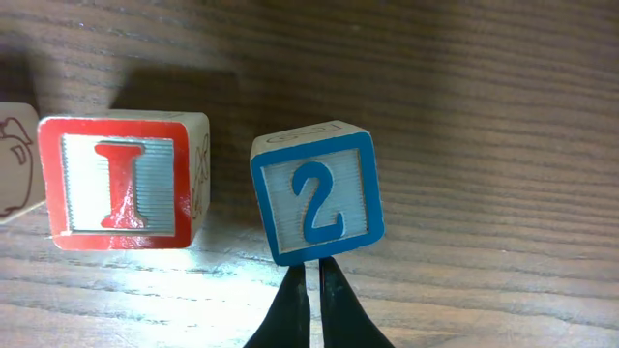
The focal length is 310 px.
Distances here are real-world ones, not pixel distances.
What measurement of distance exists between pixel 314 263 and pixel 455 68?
0.083m

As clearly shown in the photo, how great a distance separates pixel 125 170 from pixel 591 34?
15.3 centimetres

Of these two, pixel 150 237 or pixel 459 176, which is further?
pixel 459 176

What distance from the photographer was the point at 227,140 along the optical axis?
100 mm

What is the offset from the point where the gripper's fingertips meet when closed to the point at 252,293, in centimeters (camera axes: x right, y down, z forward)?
(-1.9, 0.9, 1.9)

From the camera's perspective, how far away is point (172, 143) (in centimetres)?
6.9

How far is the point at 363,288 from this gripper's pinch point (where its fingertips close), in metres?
0.035

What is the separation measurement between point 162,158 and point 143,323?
0.248ft

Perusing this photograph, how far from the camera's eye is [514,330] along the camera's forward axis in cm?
13.7

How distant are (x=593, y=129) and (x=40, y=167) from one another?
0.189m

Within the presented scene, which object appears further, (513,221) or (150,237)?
(513,221)

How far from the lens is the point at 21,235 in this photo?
0.098 meters

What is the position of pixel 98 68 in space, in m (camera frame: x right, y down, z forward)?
(-0.060, -0.030, 0.090)

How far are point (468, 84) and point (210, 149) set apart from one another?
89 millimetres

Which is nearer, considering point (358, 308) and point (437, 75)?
point (358, 308)

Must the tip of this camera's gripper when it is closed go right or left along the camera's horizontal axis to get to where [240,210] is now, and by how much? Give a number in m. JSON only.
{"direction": "left", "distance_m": 0.022}

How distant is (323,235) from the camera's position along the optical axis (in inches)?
3.12

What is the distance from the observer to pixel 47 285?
4.04 inches

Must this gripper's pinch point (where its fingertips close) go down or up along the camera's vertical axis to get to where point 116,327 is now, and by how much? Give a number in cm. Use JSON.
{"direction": "down", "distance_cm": 2.0}

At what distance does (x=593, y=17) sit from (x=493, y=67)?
0.127 ft

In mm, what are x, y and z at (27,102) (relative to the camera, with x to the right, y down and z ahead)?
(-80, -20, 89)

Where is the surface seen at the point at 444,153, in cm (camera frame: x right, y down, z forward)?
(4.9, -0.7, 11.2)

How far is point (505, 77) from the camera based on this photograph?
0.108 metres

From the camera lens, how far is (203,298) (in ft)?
0.367

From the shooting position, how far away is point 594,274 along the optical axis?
13.6 cm
